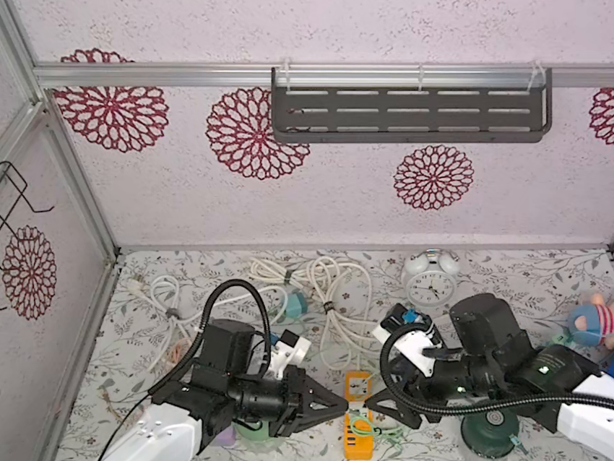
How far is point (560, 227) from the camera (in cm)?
125.0
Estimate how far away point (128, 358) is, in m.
1.061
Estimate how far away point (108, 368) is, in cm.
103.9
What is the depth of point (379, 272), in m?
1.201
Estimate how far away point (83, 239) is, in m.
1.181
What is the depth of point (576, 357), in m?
0.567
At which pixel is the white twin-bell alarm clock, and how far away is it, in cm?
(430, 282), 107.6 cm
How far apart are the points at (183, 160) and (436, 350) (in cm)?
71.6
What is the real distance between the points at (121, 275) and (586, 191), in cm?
104.3
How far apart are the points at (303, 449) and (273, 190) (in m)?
0.552
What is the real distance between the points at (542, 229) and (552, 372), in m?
0.780
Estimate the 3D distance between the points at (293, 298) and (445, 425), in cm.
39.3
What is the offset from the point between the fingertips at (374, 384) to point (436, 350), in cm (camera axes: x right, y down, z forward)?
7.1, -5.6, -9.4
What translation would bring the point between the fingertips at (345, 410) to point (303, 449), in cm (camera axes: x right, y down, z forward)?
-7.3, 10.1, 16.2
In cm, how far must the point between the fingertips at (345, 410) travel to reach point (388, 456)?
20.5
